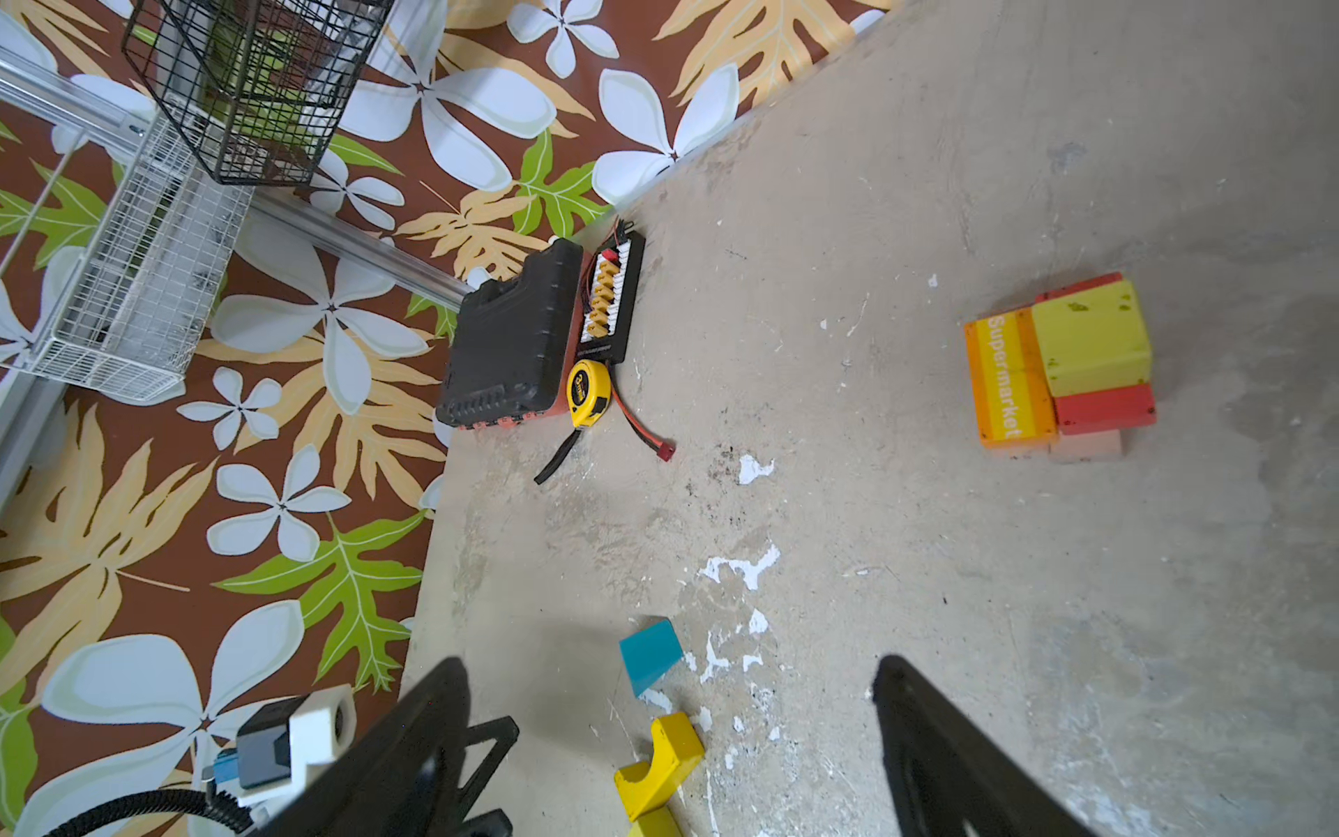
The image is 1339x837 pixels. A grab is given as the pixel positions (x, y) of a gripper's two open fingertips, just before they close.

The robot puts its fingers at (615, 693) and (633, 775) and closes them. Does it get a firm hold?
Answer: No

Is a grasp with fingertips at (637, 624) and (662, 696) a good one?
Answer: Yes

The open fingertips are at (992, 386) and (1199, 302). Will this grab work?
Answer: Yes

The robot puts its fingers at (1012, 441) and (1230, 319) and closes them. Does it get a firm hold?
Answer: Yes

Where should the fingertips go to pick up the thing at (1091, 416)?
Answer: [[1124, 276], [1139, 462]]

